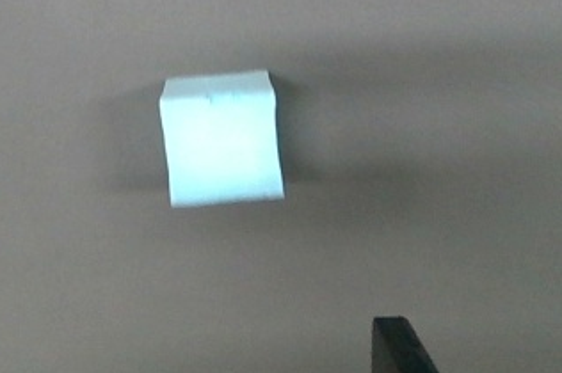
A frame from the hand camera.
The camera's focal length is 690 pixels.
gripper aperture needed for the light blue block? Round it.
~2in
Need depth of the light blue block from the camera. Round it.
~14in
